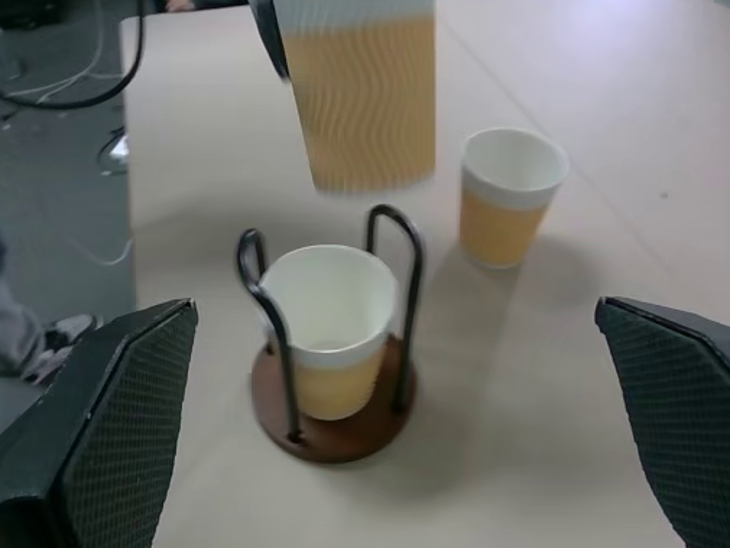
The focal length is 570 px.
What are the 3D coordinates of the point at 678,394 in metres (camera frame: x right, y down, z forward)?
(0.044, 0.017, 0.083)

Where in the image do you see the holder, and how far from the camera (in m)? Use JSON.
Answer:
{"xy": [333, 441], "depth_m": 0.334}

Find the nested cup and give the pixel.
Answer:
(327, 323)

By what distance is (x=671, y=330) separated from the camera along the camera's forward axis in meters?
0.085

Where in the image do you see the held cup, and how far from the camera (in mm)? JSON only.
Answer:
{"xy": [360, 71], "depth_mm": 210}

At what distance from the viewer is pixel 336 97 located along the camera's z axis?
217 millimetres

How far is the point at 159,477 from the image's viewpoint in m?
0.083

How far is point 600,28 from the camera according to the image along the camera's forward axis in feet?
2.400

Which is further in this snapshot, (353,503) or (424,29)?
(353,503)

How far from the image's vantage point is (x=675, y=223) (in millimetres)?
480

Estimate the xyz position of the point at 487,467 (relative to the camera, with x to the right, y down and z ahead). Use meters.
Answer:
(0.070, 0.111, 0.334)

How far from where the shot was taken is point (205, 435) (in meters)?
0.338

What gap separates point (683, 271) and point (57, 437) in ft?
1.548

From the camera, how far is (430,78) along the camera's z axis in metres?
0.225

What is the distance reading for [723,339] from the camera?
0.079 meters

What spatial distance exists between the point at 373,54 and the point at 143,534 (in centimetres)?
17.8

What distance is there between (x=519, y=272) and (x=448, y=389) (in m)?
0.120

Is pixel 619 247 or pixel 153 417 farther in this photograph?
pixel 619 247

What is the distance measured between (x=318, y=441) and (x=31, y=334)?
102.1 centimetres

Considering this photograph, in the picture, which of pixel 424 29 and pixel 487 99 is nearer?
pixel 424 29
